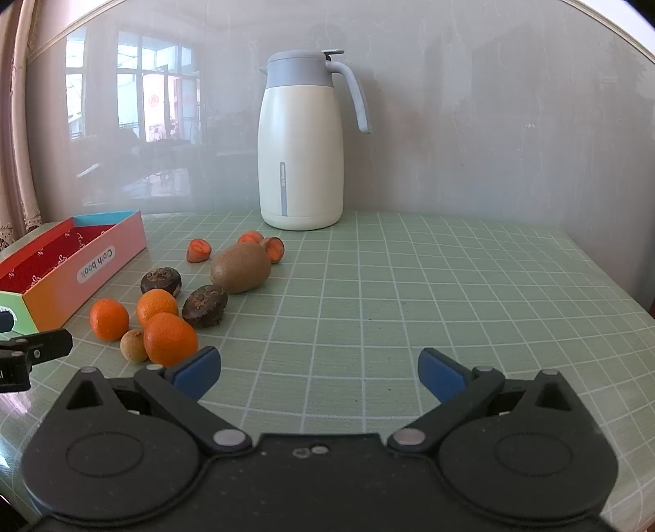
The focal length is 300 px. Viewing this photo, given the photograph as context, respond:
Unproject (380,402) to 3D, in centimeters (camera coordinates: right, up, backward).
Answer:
(3.7, -7.8, -18.1)

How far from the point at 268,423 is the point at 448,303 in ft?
0.644

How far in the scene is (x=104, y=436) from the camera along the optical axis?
0.151 ft

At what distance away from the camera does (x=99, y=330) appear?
0.682 feet

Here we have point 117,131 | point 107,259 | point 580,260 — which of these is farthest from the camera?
point 117,131

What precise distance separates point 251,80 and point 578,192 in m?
0.676

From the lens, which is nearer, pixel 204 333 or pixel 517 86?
pixel 204 333

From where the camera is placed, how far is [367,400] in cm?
18.2

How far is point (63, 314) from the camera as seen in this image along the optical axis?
232 millimetres

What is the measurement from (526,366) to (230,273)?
0.269 metres

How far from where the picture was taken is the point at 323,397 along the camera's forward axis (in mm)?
186

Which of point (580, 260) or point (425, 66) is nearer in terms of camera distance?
point (580, 260)

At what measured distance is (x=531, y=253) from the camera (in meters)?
0.377

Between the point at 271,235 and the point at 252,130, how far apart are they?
0.713 ft

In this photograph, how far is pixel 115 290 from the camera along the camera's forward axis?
29.5cm

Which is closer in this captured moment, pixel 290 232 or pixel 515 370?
pixel 515 370

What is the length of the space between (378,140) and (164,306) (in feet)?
1.380

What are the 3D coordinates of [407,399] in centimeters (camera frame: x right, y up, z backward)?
(5.5, -7.8, -18.1)

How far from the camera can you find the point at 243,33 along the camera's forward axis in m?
0.396

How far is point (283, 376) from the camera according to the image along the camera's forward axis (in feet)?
0.663

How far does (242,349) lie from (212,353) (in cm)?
11.6

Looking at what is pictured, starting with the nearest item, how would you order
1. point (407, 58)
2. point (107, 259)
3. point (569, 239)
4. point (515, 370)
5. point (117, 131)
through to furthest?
point (515, 370)
point (107, 259)
point (407, 58)
point (569, 239)
point (117, 131)

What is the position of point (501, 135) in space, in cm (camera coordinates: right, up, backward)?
(32.1, 25.8, -43.3)
